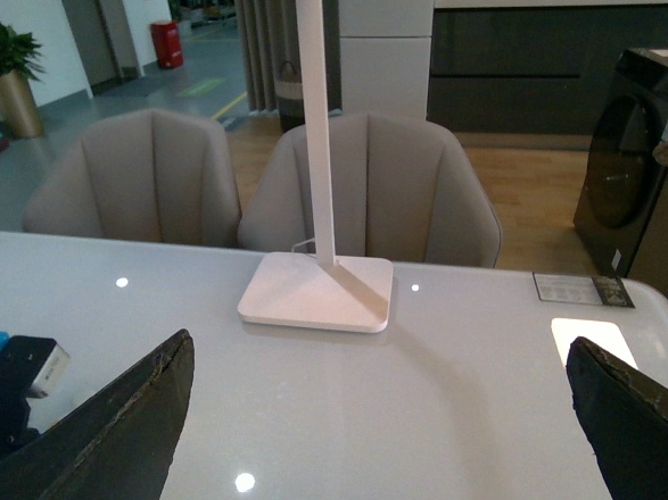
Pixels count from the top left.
What distance separates the spot at 328,202 from the camera? Roughly is fine.
=> Roughly 67 centimetres
Estimate how far the worktop near 434,426 lies from the spot at 378,308 in the physical scene. Roughly is fine.
=> Roughly 19 centimetres
